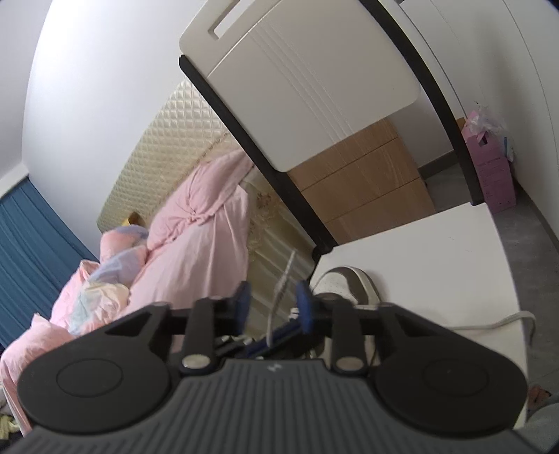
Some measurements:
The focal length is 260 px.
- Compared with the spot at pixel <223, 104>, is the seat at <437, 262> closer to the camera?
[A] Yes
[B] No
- [A] Yes
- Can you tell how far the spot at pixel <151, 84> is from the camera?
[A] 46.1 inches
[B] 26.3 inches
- [A] 46.1 inches
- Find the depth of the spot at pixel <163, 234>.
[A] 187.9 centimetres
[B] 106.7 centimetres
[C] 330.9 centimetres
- [B] 106.7 centimetres
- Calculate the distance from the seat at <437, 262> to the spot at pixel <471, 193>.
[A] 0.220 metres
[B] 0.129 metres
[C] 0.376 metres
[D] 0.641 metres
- [B] 0.129 metres
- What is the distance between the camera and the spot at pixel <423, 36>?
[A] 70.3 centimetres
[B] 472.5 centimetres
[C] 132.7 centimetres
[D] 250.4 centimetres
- [A] 70.3 centimetres
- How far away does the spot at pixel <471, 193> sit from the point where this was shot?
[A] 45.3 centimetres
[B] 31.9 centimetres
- [B] 31.9 centimetres
